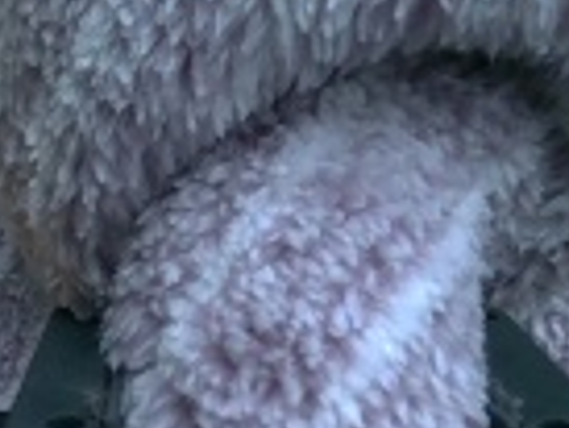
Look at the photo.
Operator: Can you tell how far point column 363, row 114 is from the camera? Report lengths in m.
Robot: 0.094
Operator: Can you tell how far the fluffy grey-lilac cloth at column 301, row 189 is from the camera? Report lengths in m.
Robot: 0.088
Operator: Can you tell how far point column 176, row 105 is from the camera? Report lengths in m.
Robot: 0.088
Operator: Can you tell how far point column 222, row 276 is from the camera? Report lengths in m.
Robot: 0.082
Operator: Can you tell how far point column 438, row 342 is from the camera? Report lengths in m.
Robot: 0.083
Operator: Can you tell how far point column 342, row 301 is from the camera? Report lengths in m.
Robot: 0.081
